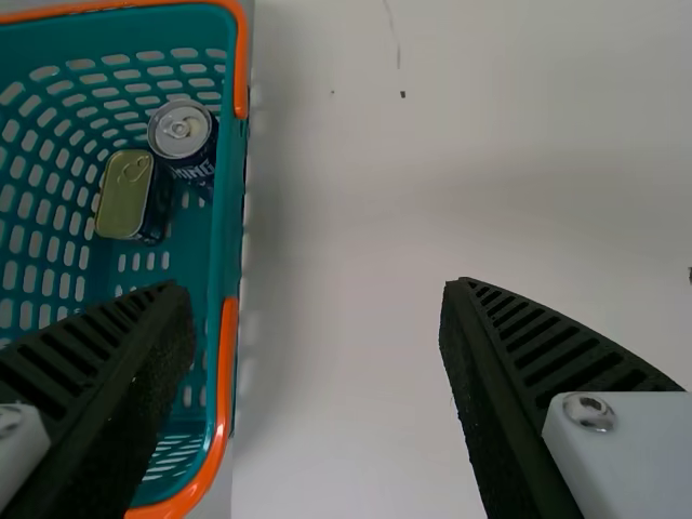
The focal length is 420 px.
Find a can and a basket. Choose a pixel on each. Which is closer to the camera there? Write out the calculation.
Can: pixel (135, 204), depth ~ 44.3 cm
Basket: pixel (90, 69), depth ~ 39.6 cm
Comparison: 39.6 < 44.3
Answer: basket
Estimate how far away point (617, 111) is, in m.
0.320
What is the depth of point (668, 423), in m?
0.065
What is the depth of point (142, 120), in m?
0.465
